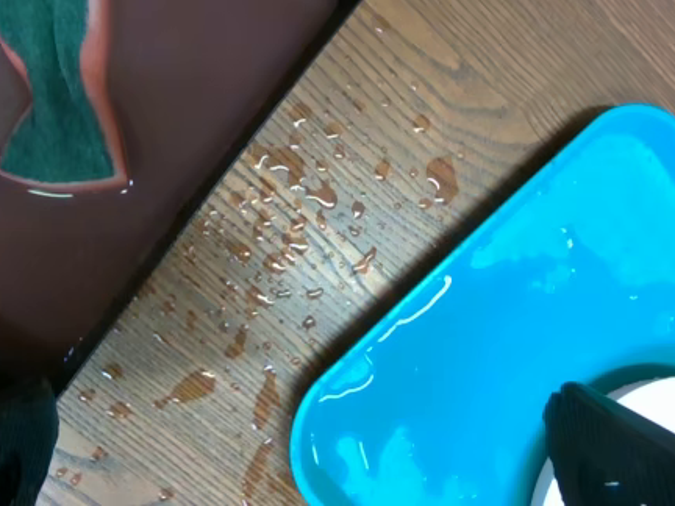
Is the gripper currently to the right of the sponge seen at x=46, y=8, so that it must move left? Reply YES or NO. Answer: YES
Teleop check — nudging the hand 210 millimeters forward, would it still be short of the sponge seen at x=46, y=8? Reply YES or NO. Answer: NO
